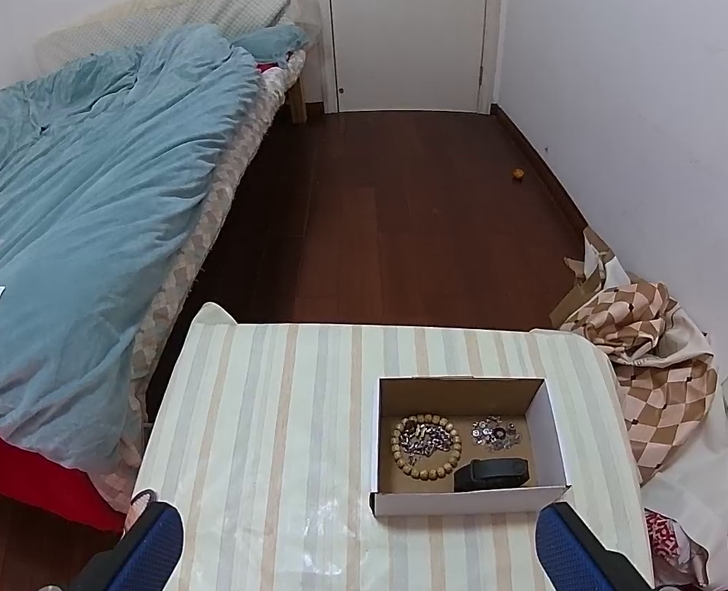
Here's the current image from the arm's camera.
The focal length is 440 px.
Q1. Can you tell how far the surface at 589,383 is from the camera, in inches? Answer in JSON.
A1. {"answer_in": 19.3}

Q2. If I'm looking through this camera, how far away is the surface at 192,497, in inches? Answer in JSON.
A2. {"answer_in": 15.6}

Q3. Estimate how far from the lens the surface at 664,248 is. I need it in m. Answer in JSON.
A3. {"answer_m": 0.952}

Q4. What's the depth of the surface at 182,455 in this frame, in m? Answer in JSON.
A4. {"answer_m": 0.432}

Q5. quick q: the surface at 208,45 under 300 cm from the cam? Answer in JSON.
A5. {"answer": true}

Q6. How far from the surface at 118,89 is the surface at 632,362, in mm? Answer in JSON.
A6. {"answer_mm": 1895}

